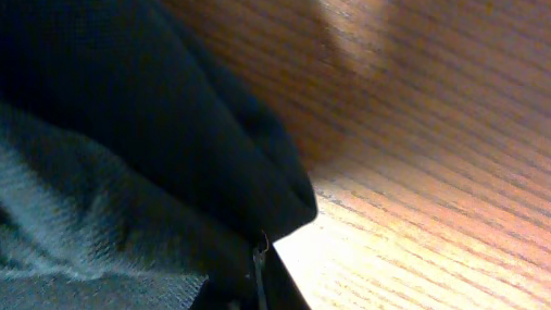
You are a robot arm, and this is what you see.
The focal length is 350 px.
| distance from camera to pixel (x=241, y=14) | 9cm. |
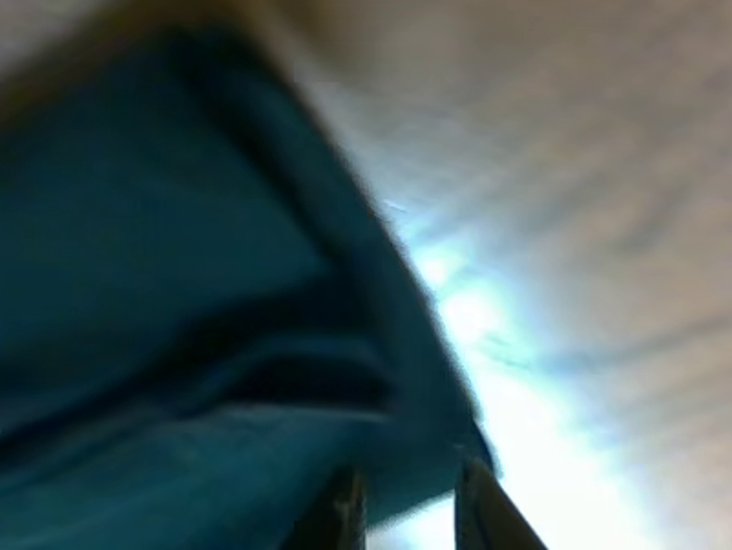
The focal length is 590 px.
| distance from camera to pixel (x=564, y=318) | 17cm. |
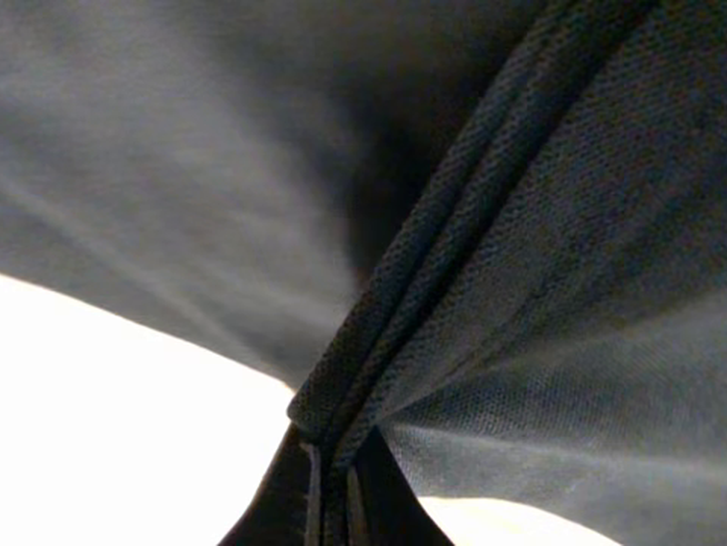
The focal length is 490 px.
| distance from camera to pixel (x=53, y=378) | 15cm. |
